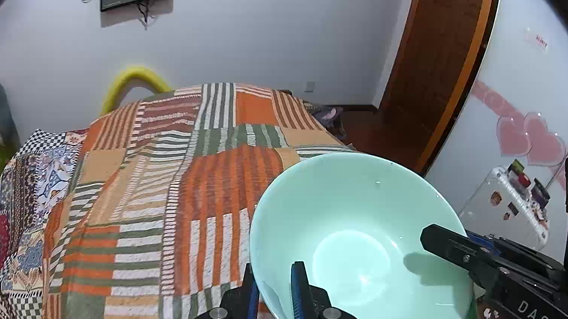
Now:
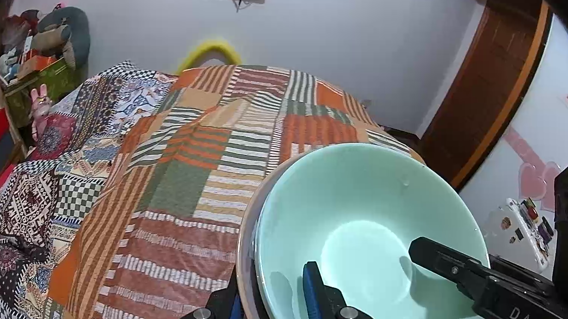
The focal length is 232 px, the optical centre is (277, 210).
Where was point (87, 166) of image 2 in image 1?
[24, 277]
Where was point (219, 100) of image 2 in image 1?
[123, 158]
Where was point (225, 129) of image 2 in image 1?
[113, 226]
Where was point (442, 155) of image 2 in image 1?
[405, 120]
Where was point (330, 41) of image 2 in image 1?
[255, 31]
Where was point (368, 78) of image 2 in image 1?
[308, 59]
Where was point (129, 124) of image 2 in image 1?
[48, 213]
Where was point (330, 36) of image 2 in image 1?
[254, 25]
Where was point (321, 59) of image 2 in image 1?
[250, 53]
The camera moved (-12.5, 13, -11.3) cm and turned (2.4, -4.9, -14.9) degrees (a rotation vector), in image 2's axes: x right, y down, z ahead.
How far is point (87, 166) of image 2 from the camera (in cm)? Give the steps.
Match in image 1: (24, 277)
Lens distortion: too large to triangulate
Depth by eye ≈ 43.9 cm
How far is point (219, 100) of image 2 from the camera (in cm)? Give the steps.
Match in image 1: (123, 158)
Lens distortion: too large to triangulate
Depth by eye ≈ 62.3 cm
